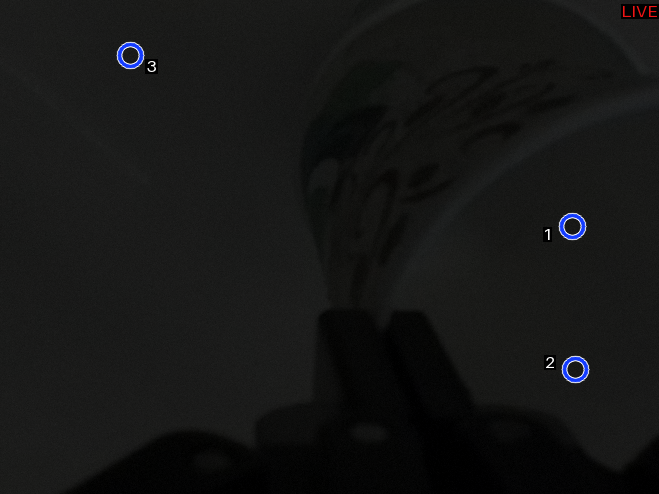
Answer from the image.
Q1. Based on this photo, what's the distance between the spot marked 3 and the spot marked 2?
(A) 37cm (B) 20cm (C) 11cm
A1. B

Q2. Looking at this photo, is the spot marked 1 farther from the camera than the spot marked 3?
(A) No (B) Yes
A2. A

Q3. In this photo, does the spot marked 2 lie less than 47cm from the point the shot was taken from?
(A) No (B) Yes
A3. B

